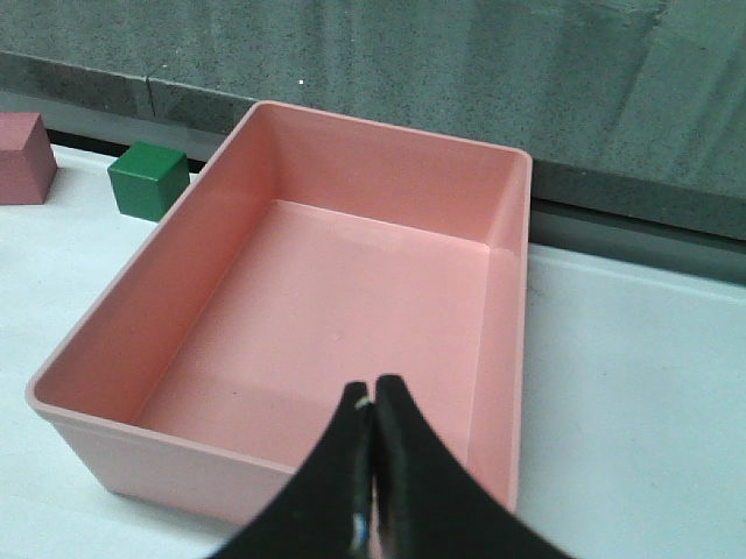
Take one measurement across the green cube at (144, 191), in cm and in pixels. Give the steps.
Real span ≈ 6.7 cm
Endpoints: (138, 217), (155, 146)
Span in pixels = √((155 − 138)² + (217 − 146)²) = 73 px
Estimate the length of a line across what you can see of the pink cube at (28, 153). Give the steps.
Real span ≈ 8.1 cm
Endpoints: (28, 113), (28, 203)
Span in pixels = 203 − 113 = 90 px
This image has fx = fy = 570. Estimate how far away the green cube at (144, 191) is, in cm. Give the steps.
Distance from the camera = focal length × real span ÷ span in pixels = 570 × 6.7 ÷ 73 = 52.3 cm
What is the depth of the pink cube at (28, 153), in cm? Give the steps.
Distance from the camera = focal length × real span ÷ span in pixels = 570 × 8.1 ÷ 90 = 51.3 cm
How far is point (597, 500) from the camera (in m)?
0.376
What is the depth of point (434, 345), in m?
0.447
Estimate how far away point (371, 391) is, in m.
0.362
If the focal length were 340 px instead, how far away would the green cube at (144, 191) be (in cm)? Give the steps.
Distance from the camera = focal length × real span ÷ span in pixels = 340 × 6.7 ÷ 73 = 31.2 cm
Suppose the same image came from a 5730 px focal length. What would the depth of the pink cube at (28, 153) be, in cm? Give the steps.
Distance from the camera = focal length × real span ÷ span in pixels = 5730 × 8.1 ÷ 90 = 515.7 cm
